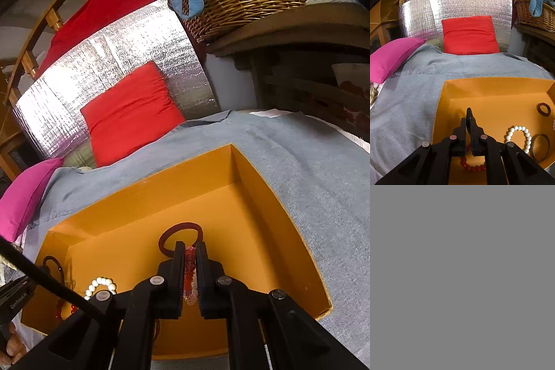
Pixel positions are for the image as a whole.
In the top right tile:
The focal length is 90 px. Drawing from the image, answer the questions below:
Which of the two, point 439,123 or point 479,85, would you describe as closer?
point 439,123

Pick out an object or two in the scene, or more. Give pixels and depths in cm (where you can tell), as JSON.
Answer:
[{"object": "open orange box", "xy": [494, 83], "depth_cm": 19.2}, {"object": "wicker basket", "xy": [542, 17]}, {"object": "red bead bracelet", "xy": [473, 167]}, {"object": "white bead bracelet", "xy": [519, 127]}, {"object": "dark metal bangle", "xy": [540, 147]}, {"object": "dark red ring bangle", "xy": [544, 109]}]

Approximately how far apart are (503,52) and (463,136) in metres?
0.920

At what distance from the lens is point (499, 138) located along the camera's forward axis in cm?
14.2

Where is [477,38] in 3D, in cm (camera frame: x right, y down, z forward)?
(10.3, -38.2, 52.3)

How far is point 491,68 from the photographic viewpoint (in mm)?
333

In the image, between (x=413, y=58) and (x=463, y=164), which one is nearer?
(x=463, y=164)

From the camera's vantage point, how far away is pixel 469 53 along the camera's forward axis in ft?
1.719

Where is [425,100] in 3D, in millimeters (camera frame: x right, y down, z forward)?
(-109, 22, 239)

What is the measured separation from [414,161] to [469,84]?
0.175 metres

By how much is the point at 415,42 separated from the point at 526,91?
550 mm

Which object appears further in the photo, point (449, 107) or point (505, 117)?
point (449, 107)

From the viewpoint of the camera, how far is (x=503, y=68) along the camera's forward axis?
333 millimetres

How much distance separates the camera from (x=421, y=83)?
295 mm

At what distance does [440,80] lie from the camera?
30.0 centimetres

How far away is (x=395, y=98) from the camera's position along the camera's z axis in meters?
0.257

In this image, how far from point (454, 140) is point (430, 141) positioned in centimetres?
12.1

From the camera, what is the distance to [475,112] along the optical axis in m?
0.192
